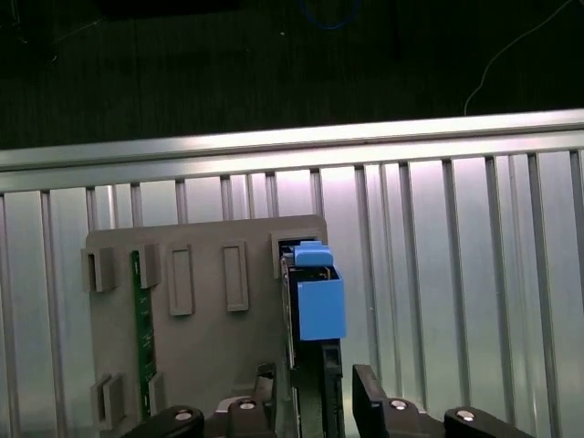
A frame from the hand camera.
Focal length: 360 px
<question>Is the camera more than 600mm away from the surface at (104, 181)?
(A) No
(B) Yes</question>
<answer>A</answer>
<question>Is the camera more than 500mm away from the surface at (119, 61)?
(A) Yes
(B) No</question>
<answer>A</answer>
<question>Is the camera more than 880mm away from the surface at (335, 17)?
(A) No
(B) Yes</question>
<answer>B</answer>
